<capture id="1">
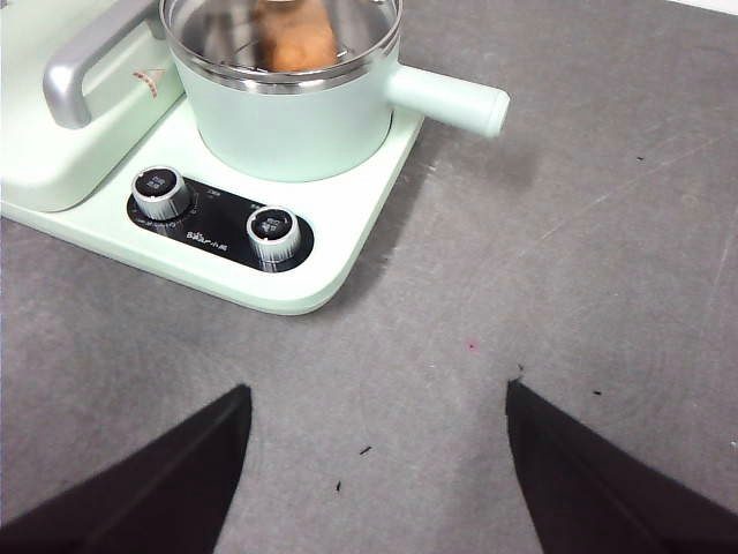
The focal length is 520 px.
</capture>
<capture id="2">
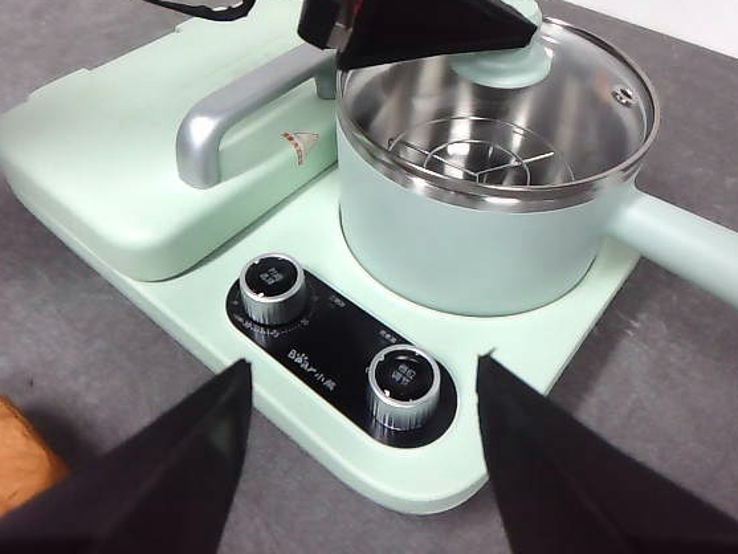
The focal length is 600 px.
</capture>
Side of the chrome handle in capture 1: left.
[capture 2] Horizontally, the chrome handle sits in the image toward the left.
